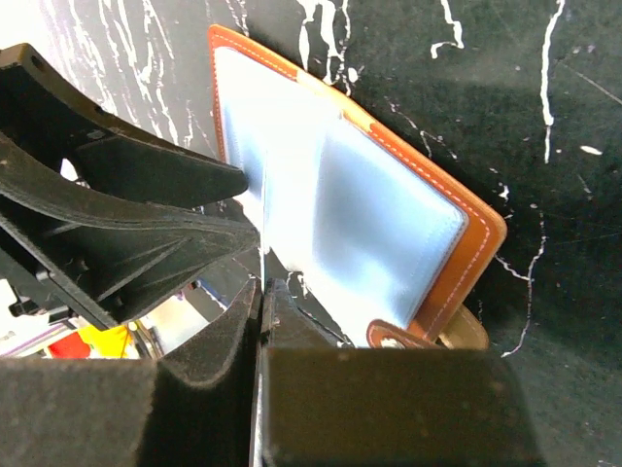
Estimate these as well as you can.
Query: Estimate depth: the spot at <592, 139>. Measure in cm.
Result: Maybe 10.5 centimetres.
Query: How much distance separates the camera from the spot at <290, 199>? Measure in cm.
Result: It's about 20.6 centimetres away.
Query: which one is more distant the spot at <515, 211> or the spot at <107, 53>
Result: It would be the spot at <107, 53>.
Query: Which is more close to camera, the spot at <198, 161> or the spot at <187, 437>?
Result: The spot at <187, 437>, it seems.
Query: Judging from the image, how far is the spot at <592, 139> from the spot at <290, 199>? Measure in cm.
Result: approx 12.8 centimetres
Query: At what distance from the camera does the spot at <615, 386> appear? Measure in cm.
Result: It's about 12.7 centimetres away.
